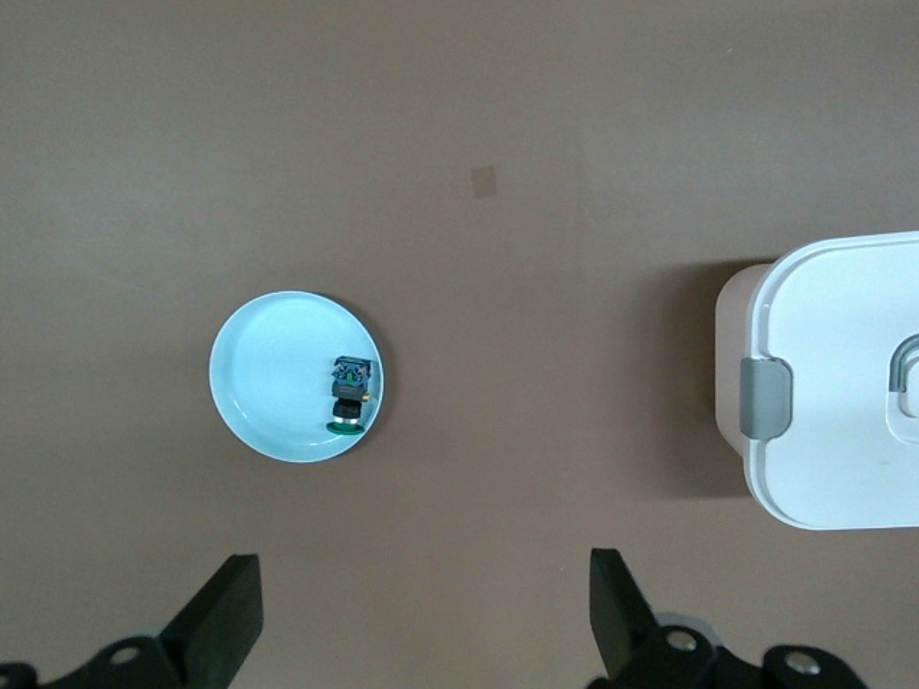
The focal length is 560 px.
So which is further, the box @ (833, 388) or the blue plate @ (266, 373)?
blue plate
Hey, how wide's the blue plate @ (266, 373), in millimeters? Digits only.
183
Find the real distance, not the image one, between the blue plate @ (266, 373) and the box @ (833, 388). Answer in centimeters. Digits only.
52.7
